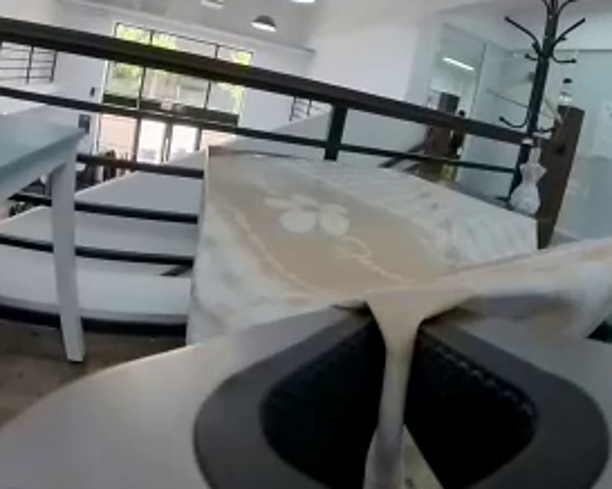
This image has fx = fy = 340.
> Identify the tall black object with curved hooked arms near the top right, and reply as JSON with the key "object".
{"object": "coat rack"}
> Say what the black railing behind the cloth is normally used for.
It is normally used as a barrier to keep people from falling over an edge.
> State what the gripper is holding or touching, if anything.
The gripper is holding a bunched-up part of a beige and white patterned cloth.
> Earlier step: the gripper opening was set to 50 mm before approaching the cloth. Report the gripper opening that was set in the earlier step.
50 mm
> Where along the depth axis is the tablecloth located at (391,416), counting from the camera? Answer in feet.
around 0.4 ft
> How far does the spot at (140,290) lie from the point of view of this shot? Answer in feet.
around 4.7 ft
